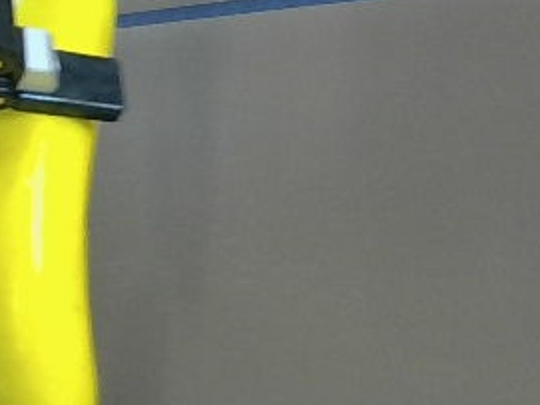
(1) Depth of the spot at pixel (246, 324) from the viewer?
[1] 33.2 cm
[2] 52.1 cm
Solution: 2
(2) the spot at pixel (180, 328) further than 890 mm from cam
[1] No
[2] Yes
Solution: 1
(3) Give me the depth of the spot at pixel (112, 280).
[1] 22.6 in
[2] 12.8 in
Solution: 1
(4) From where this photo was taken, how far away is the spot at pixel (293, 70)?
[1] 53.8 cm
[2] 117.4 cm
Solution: 1
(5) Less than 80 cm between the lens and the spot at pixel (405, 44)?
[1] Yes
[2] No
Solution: 1
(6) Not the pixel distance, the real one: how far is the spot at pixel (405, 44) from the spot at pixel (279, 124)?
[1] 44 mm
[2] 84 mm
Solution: 2
